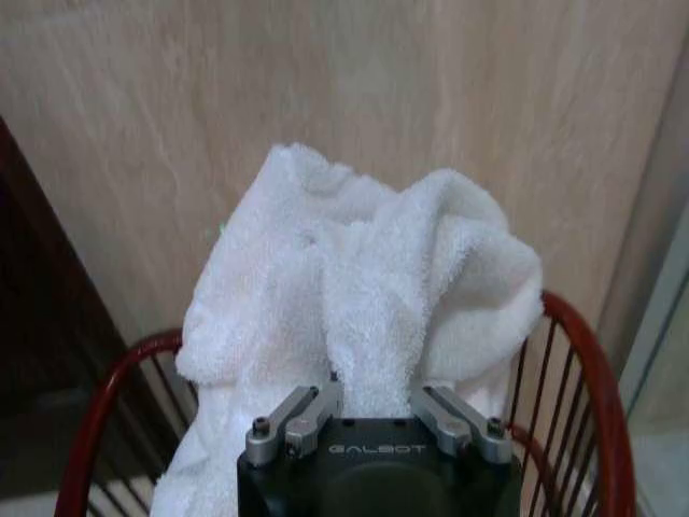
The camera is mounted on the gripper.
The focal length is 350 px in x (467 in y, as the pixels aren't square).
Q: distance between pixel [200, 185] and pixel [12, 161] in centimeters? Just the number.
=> 14.4
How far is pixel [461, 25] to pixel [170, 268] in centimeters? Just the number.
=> 30.4
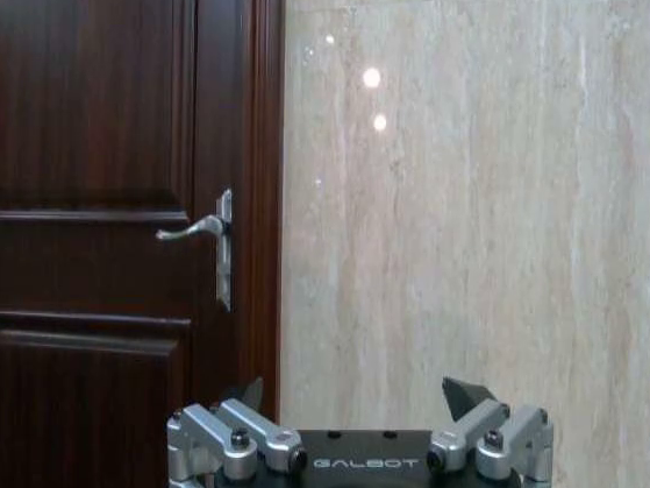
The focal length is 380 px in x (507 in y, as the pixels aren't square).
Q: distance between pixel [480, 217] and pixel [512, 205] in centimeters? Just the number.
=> 4.0
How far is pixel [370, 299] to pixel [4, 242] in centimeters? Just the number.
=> 69.0
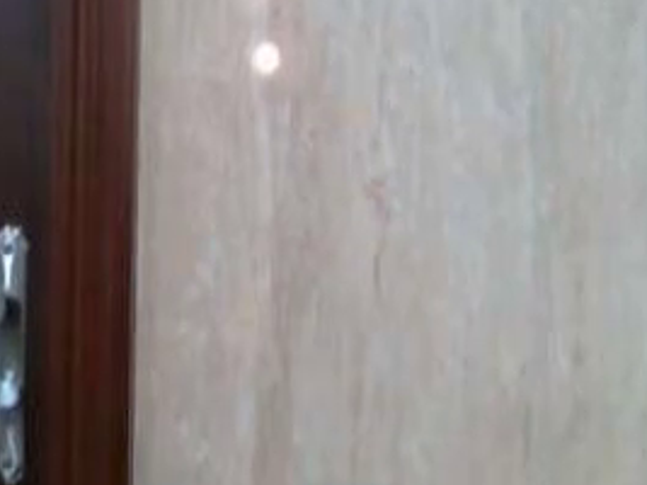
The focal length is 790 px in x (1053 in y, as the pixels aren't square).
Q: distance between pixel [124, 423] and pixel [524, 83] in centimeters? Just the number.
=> 29.4
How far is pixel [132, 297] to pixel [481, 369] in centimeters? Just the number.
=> 21.9
